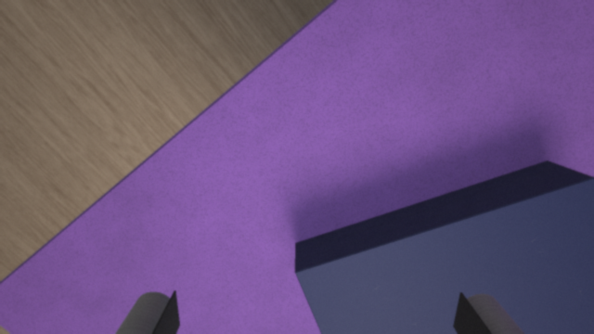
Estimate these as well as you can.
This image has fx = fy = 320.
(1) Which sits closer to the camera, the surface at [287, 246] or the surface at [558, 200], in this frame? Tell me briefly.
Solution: It's the surface at [558, 200].
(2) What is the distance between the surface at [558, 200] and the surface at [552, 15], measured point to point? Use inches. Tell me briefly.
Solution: My estimate is 5.1 in.
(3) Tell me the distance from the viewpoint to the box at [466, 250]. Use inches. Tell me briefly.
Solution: Its depth is about 9.0 in.
